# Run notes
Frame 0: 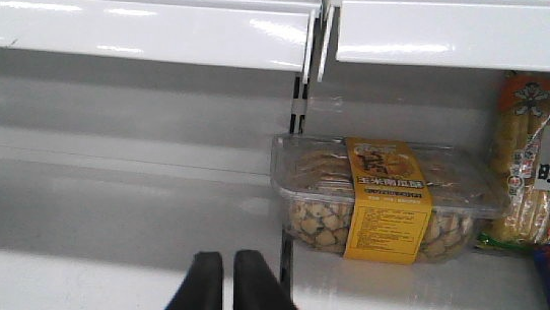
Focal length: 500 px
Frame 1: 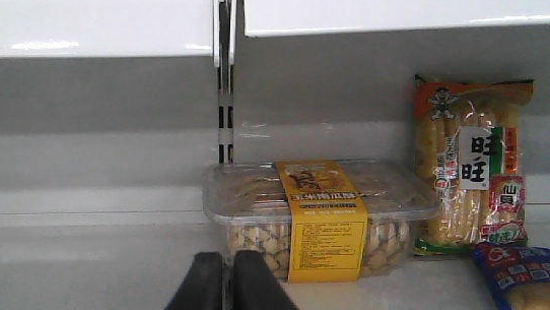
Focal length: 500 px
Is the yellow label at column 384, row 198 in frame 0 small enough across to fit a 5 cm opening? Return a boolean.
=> false
